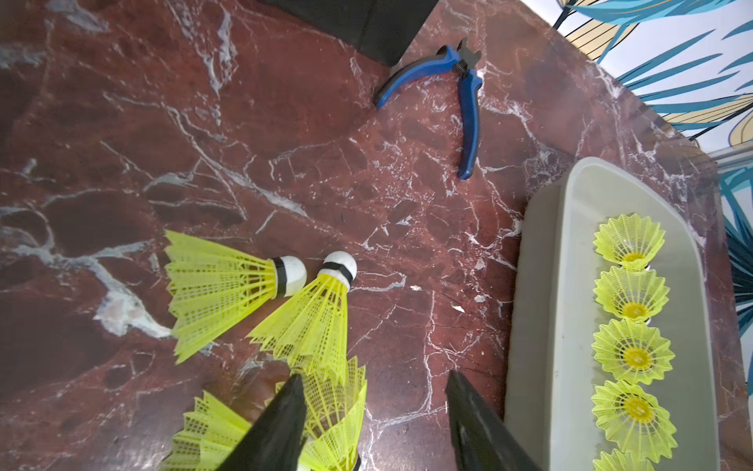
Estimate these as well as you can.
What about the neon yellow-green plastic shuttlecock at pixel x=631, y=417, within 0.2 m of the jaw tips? No
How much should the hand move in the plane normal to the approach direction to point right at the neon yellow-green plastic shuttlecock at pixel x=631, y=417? Right by 0.278 m and down by 0.207 m
